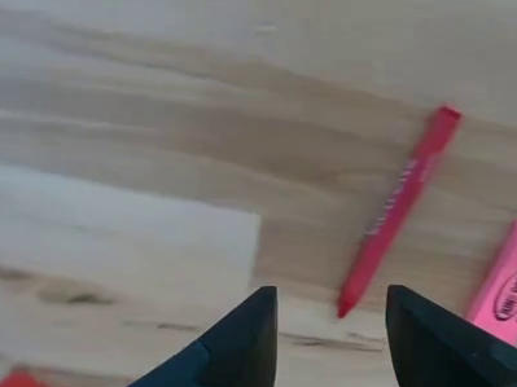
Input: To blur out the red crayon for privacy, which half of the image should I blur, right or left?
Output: right
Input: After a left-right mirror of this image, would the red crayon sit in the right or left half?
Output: left
